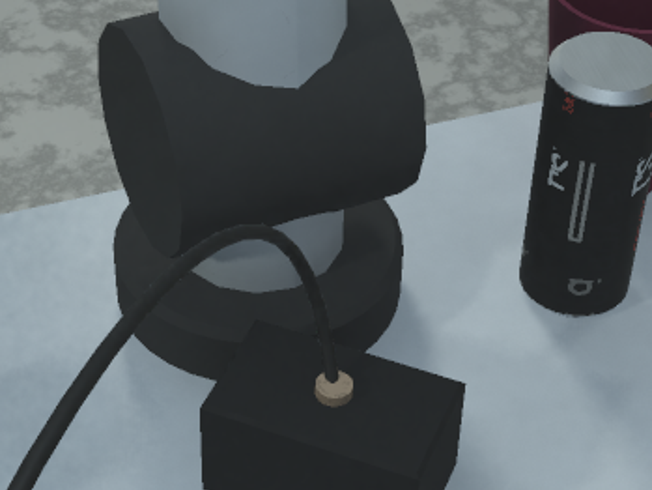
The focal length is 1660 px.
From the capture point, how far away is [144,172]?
28.46 inches

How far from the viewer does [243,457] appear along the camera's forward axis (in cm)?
68.7

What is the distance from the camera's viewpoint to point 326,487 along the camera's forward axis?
67.8cm

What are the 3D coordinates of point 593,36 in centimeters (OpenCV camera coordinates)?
(11.9, -9.2, 74.1)

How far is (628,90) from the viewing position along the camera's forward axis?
0.712 m

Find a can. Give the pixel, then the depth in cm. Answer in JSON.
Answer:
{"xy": [593, 171], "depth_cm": 73.5}

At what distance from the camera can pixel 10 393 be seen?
75.3cm

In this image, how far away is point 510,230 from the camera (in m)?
0.846

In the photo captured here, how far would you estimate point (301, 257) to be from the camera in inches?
25.86

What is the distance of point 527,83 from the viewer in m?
2.218
